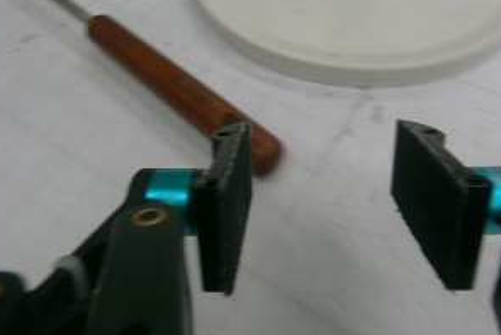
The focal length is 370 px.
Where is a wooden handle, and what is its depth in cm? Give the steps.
Position in the image: (199, 104)
Opposite edges: (171, 106), (193, 78)
Apparent span = √((193 − 171)² + (106 − 78)²) = 36 px
True span ≈ 1.6 cm
Depth = focal length × true span / apparent span = 370 × 1.6 / 36 = 16.4 cm
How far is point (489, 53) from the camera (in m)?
0.18
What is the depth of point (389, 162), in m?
0.15
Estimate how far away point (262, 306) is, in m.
0.13
